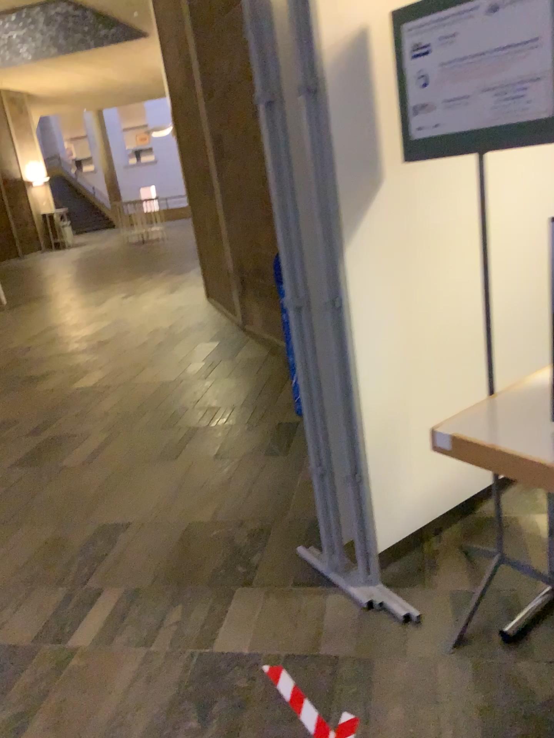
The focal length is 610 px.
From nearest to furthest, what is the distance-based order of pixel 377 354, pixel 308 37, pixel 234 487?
pixel 308 37 → pixel 377 354 → pixel 234 487

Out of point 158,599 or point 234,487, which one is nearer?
point 158,599

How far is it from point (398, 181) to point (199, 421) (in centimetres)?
232

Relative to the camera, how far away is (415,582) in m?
2.13

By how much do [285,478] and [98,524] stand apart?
0.90m

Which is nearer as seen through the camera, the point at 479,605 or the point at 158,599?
the point at 479,605

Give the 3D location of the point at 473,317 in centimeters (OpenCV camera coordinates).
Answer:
(70, -16, 217)

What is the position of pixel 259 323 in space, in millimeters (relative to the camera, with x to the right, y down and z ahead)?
(-129, -307, 4918)

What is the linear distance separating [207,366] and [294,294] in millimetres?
2881

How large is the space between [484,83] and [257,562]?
5.92 ft

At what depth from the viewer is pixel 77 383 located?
16.3 ft

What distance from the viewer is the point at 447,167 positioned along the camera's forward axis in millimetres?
1978

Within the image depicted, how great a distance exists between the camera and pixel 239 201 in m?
4.99

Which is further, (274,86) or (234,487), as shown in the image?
(234,487)

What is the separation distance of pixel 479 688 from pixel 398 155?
5.06 ft

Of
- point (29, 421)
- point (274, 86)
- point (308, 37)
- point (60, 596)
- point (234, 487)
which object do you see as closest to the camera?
point (308, 37)

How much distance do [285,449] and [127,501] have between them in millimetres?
867

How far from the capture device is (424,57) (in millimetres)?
1642

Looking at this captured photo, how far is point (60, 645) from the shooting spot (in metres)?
2.07

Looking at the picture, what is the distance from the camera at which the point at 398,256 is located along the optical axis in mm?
1908

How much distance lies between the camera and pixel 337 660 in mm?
1835

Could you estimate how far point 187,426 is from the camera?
12.3 ft

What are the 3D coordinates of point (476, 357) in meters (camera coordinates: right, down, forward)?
(0.73, -0.01, 2.23)
